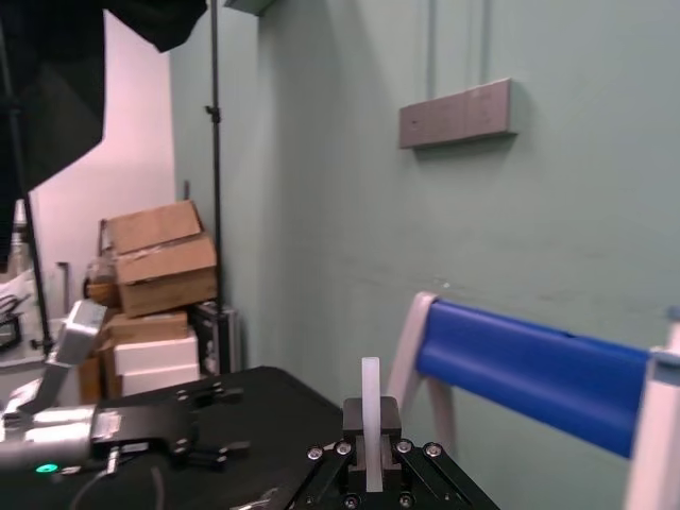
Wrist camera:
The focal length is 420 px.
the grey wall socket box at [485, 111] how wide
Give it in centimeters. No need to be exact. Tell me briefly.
Somewhere near 9 cm.
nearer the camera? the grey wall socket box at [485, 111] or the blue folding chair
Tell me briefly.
Going with the blue folding chair.
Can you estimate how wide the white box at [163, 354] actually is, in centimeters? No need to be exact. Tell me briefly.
11 cm wide.
